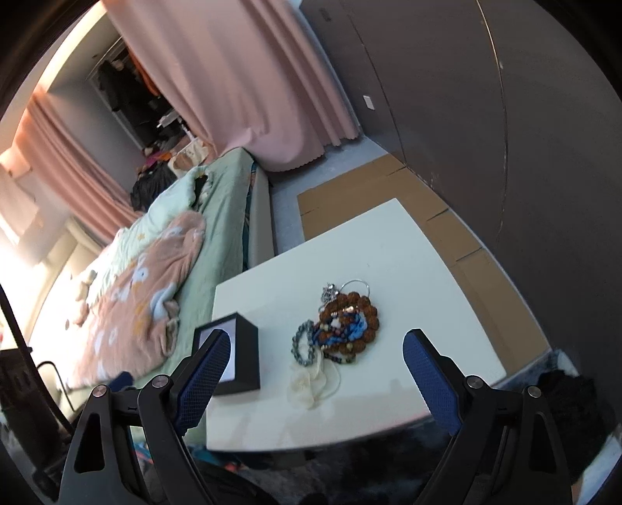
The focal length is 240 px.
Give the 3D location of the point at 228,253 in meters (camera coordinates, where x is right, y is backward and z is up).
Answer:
(-0.260, -0.690, 0.041)

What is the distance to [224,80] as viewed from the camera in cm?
113.2

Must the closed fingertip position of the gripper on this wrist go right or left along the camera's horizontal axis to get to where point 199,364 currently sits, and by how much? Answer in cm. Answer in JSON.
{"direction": "left", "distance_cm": 4.6}

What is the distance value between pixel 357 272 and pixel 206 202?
2.755 feet

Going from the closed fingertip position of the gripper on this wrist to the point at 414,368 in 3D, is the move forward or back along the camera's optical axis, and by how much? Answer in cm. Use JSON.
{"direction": "back", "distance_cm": 3.7}

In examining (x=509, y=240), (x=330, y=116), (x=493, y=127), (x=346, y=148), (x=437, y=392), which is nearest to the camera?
(x=437, y=392)

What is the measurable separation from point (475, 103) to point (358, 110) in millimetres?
1234

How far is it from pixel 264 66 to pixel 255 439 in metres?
1.74

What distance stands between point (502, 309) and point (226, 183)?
1218 mm

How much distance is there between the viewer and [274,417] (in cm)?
28.7

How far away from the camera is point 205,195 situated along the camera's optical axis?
979 mm

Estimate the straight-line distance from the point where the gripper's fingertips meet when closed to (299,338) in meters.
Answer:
0.24

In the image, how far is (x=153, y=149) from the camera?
197.3 cm

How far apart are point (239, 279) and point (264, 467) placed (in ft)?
1.39

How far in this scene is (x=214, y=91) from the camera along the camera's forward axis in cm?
116.8

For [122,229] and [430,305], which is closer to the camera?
[430,305]

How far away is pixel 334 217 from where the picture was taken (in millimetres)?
1223

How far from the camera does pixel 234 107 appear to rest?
4.251 feet

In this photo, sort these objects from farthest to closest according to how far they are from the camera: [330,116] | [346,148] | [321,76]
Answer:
1. [346,148]
2. [330,116]
3. [321,76]

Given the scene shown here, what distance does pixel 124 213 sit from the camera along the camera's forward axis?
64.04 inches

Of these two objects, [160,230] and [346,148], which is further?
[346,148]

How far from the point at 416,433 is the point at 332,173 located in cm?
148.9

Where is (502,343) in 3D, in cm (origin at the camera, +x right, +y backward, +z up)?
(56.6, -52.8, -22.9)

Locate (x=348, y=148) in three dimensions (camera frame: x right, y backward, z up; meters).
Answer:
(0.255, -1.657, 0.905)

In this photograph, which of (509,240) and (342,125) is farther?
(342,125)

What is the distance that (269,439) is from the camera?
26.5cm

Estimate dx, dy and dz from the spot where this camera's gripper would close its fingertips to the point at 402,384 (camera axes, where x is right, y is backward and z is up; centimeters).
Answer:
(10.2, -11.7, -10.2)
